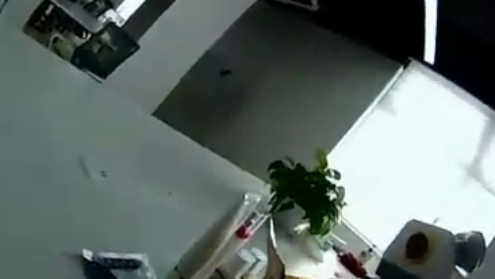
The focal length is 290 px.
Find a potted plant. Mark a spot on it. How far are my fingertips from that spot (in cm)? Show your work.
Where the fingertips would meet: pixel (266, 259), depth ≈ 12.4 cm
Potted plant: pixel (307, 194), depth ≈ 112.8 cm
Ahead = object depth − fingertip depth = 112.8 − 12.4 = 100.4 cm
Right of the fingertips ≈ 14.6 cm
Down from the fingertips ≈ 13.2 cm
Distance = √(ahead² + right² + down²) = √(100.4² + 14.6² + 13.2²) = 102.3 cm
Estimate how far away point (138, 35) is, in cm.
243.5
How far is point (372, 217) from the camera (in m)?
2.456
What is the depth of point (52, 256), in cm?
22.8
